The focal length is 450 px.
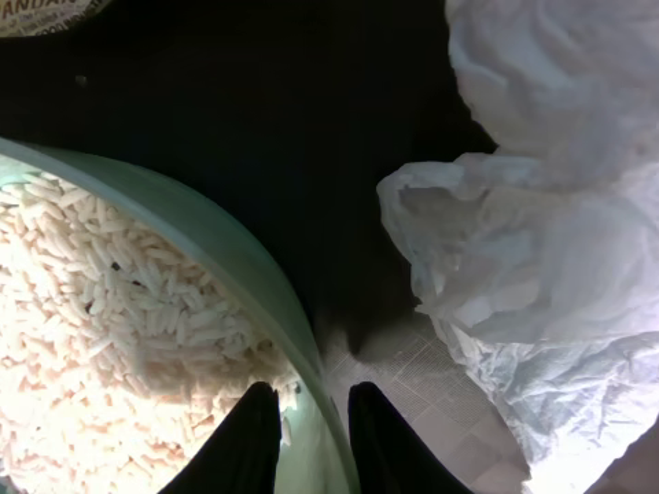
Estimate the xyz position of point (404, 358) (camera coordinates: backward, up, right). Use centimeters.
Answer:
(-10.8, -2.7, 1.8)

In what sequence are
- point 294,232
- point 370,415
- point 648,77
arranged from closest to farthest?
point 648,77
point 370,415
point 294,232

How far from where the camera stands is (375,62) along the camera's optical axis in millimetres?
87

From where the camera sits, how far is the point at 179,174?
0.314 ft

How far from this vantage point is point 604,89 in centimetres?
5.4

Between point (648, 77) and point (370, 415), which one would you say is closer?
point (648, 77)

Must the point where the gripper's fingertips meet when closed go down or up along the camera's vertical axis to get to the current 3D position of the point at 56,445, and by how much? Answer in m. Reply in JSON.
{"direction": "down", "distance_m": 0.019}

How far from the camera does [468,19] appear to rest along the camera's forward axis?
0.051m

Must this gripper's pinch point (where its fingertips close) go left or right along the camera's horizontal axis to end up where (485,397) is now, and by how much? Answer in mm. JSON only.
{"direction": "right", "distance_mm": 44}

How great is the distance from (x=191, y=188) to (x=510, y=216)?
0.064 meters

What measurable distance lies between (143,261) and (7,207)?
0.113 feet

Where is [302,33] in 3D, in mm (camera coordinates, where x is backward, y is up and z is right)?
(-86, 41, -5)

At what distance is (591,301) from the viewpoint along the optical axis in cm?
7.4

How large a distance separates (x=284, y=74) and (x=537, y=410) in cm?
8.7

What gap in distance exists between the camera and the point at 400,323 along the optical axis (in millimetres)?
105

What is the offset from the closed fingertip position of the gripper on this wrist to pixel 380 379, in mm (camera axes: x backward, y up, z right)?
(-15, 2, 18)

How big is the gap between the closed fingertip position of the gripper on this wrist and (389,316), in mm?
28

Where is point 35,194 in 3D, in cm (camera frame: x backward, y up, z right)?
(-9.6, 1.2, -6.6)

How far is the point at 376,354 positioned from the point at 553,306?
45 mm

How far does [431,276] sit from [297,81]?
4.6cm

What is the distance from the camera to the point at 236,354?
104mm

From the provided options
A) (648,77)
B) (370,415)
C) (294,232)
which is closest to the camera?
(648,77)

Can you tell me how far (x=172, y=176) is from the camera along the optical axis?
9.6 cm

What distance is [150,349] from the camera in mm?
104

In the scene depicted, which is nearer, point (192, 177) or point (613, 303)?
point (613, 303)

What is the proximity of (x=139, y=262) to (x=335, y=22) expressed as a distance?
0.066m
